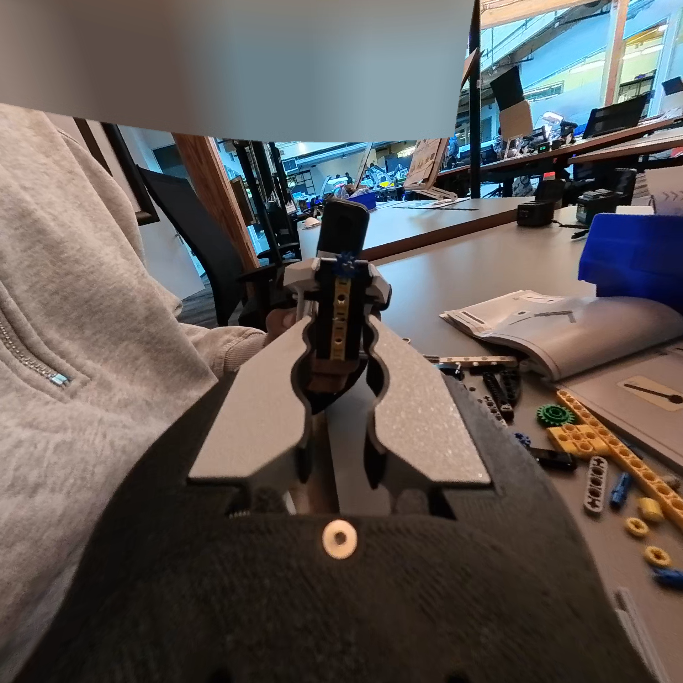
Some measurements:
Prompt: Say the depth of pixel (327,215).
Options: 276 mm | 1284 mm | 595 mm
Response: 276 mm

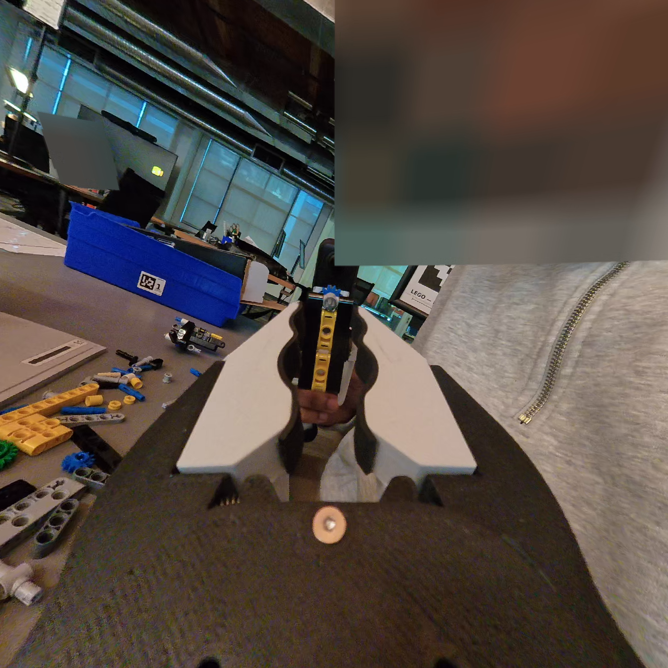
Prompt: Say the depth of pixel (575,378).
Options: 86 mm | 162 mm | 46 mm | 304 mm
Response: 162 mm

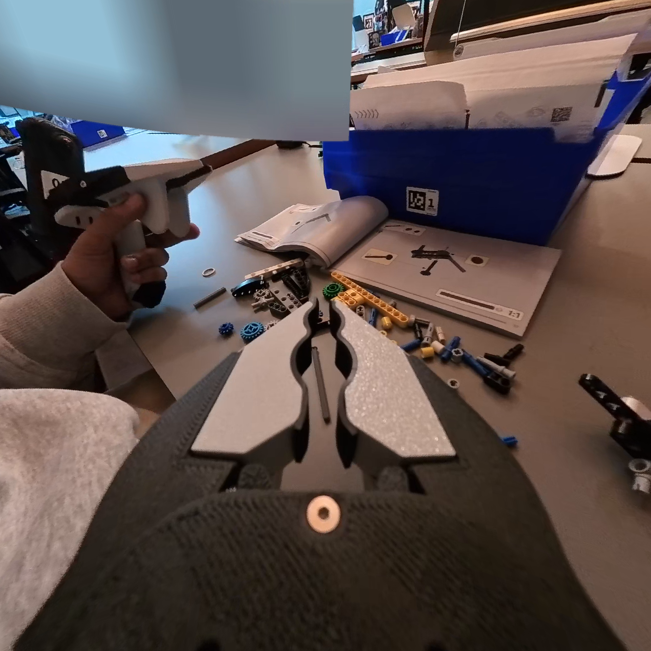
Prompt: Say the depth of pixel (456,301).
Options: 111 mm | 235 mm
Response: 235 mm

